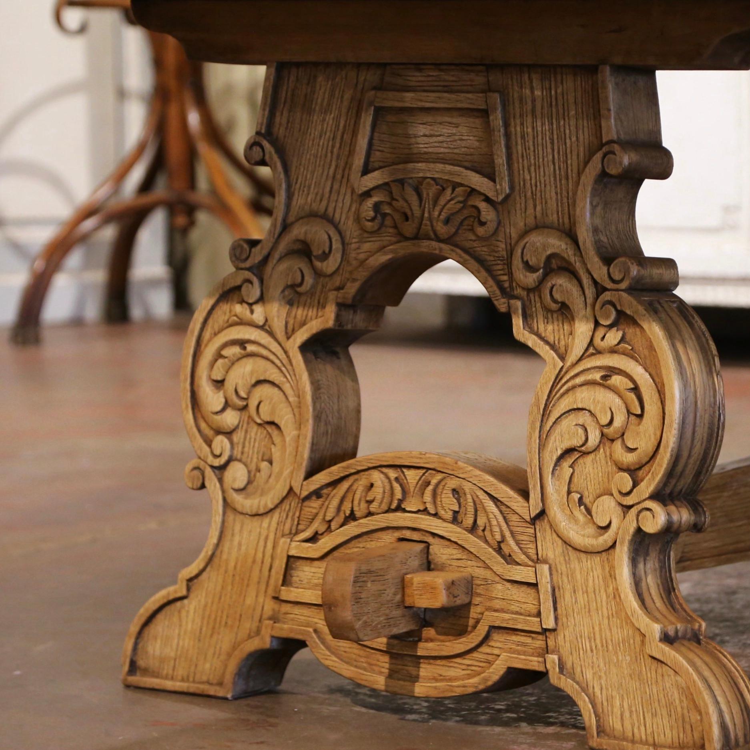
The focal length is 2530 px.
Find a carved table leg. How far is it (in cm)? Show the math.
Position in the image: (465, 515)
Edges: (420, 70), (485, 685)
Apparent size = sqrt((485 - 420)^2 + (685 - 70)^2) = 618 px
True size: about 62.0 cm
Distance = focal length * true size / apparent size = 2530 * 62.0 / 618 = 253.8 cm
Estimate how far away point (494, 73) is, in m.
2.521
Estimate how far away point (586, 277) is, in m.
2.472
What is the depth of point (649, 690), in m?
2.434
